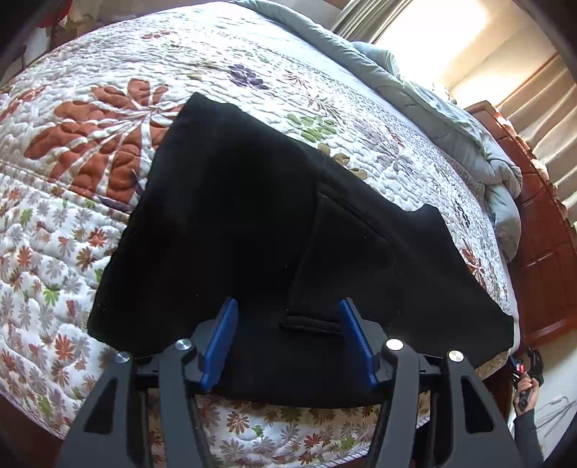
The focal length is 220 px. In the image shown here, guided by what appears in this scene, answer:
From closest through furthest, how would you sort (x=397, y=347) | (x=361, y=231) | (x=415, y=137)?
1. (x=397, y=347)
2. (x=361, y=231)
3. (x=415, y=137)

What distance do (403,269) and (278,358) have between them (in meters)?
0.140

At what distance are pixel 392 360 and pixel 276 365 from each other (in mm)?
60

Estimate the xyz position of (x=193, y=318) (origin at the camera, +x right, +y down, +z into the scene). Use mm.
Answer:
(-45, 35, 94)

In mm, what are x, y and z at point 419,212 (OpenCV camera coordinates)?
(165, -40, 240)

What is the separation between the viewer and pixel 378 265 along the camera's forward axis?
0.527 ft

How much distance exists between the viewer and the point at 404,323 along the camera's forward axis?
0.529ft

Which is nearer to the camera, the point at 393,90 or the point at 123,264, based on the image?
the point at 123,264

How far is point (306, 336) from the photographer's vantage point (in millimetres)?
113

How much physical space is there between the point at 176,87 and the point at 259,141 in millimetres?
151

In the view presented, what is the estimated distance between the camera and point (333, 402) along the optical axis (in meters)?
0.105

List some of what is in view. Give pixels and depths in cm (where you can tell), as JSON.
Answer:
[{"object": "black fabric pants", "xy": [252, 223], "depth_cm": 11.3}, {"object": "white floral quilted bedspread", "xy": [90, 216]}, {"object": "rumpled grey blanket", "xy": [451, 119], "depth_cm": 63.3}, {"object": "reddish wooden dresser", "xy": [541, 234]}]

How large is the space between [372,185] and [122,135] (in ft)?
0.889

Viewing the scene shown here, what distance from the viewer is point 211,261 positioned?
0.101 meters

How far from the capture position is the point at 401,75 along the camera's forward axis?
0.699 m

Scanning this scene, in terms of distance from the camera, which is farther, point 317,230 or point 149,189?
point 317,230

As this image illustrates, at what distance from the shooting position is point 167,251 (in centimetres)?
8.8

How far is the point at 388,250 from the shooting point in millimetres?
174
